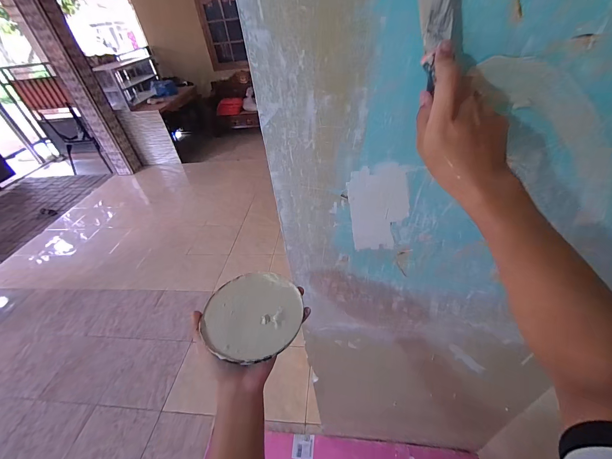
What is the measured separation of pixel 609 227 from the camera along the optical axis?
0.428 meters

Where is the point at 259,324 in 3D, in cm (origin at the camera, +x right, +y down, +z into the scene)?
(-6.7, 13.6, 39.1)

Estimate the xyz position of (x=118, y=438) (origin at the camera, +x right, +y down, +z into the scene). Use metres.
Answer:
(-0.932, 1.042, 1.361)

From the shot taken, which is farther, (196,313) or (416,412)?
(416,412)

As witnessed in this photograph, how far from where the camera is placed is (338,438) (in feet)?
4.287

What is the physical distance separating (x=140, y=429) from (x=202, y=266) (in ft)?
3.827

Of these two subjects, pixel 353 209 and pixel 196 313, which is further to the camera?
pixel 353 209

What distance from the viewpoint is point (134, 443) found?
1351 millimetres

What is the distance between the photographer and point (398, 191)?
0.433m

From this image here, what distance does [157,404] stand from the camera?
1.518 m

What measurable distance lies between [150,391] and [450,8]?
6.629 ft

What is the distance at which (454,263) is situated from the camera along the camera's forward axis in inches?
20.51

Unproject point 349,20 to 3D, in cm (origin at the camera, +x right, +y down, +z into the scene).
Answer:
(4.8, -23.1, 30.1)

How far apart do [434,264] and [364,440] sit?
1.210m

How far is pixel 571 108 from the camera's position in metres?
0.335

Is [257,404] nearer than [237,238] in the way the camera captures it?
Yes

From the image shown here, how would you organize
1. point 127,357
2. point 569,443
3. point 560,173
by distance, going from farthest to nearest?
point 127,357, point 560,173, point 569,443

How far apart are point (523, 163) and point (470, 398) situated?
1.080 metres

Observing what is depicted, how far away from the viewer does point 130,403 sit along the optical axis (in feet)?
5.023

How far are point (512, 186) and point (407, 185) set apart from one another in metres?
0.156

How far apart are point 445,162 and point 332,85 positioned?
0.549 feet

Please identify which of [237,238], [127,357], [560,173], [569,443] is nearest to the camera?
[569,443]

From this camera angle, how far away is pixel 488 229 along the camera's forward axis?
29.2 centimetres
